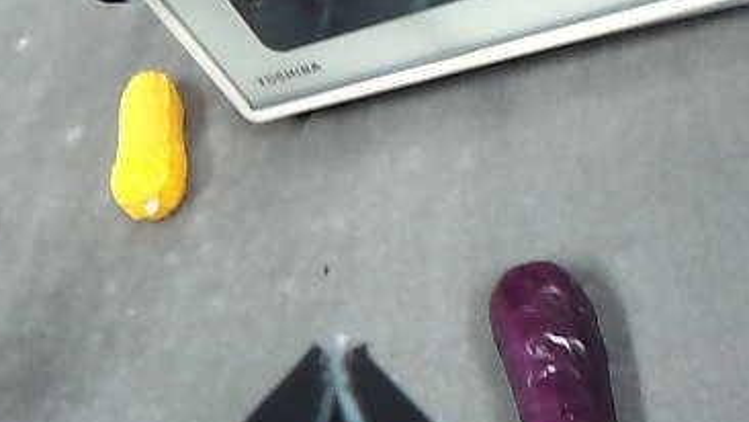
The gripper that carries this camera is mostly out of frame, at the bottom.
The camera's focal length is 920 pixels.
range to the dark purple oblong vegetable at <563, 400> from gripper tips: 23.9 centimetres
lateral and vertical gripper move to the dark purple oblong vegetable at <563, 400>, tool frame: 8.1 centimetres right, then 12.5 centimetres down
